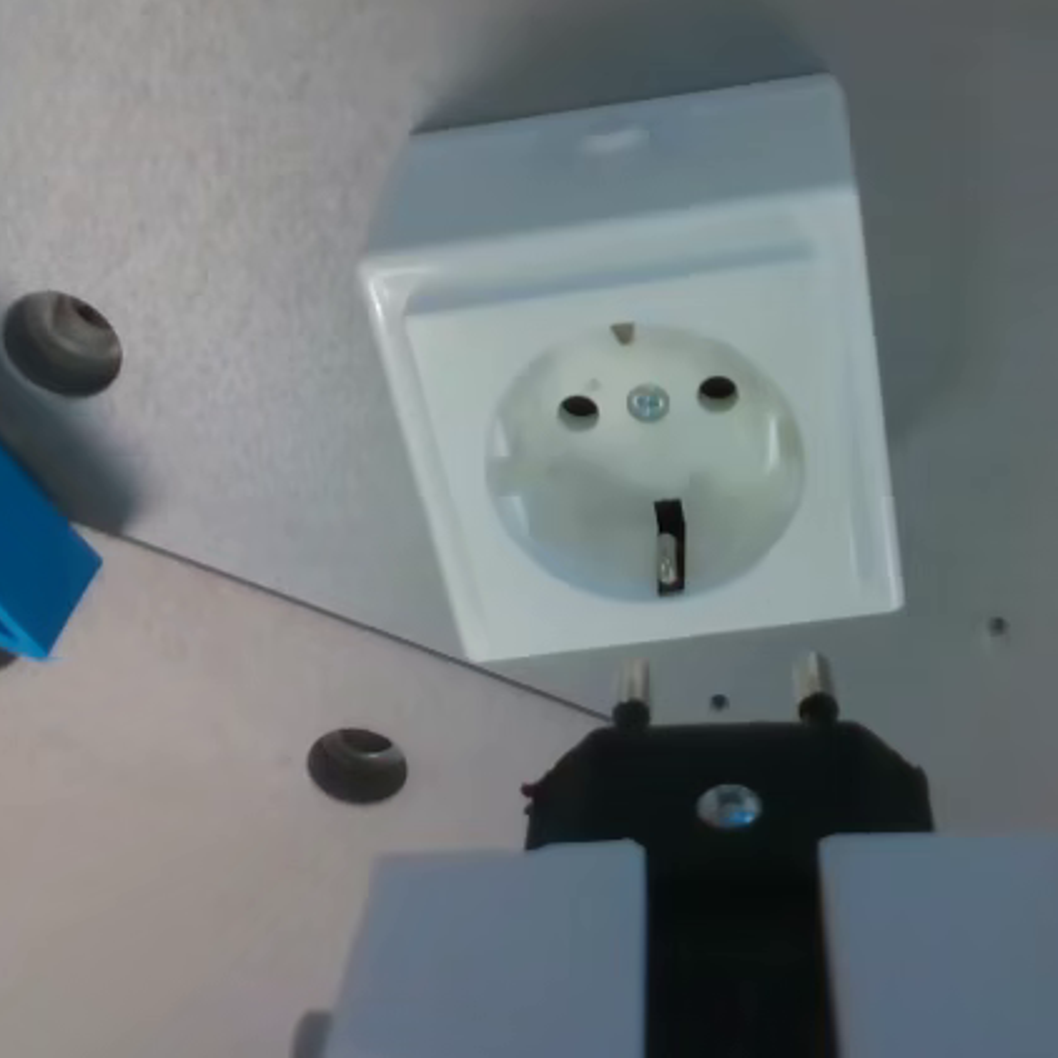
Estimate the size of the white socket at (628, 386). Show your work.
Physical size ≈ 7.3 cm
Opposite edges: (591, 110), (663, 637)
Apparent size = √((663 - 591)² + (637 - 110)²) = 532 px
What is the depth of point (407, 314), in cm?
18.3
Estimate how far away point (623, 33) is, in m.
0.21
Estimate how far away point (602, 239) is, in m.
0.18
